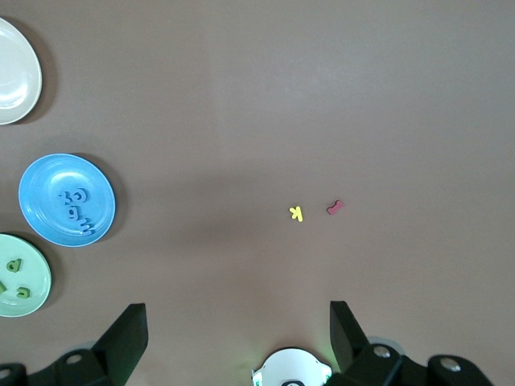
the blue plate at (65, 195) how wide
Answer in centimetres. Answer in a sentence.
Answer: Width-wise, the blue plate at (65, 195) comes in at 19.3 cm.
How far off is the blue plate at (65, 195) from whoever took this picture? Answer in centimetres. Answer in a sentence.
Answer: The z-distance from the camera to the blue plate at (65, 195) is 64.6 cm.
